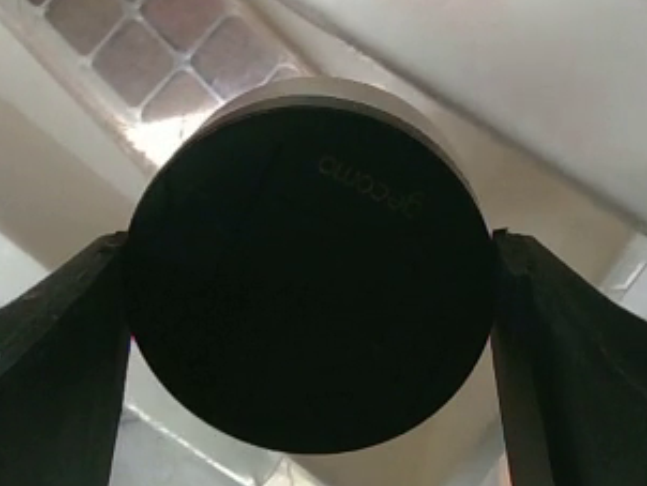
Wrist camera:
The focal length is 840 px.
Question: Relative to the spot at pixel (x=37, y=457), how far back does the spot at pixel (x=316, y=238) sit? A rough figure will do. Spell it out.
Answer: Thirty-four millimetres.

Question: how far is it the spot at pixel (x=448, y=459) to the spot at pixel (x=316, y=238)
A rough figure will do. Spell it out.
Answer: Sixty-five millimetres.

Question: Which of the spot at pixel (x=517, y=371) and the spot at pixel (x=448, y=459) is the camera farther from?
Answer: The spot at pixel (x=448, y=459).

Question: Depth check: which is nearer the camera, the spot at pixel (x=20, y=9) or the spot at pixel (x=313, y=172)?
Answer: The spot at pixel (x=313, y=172).

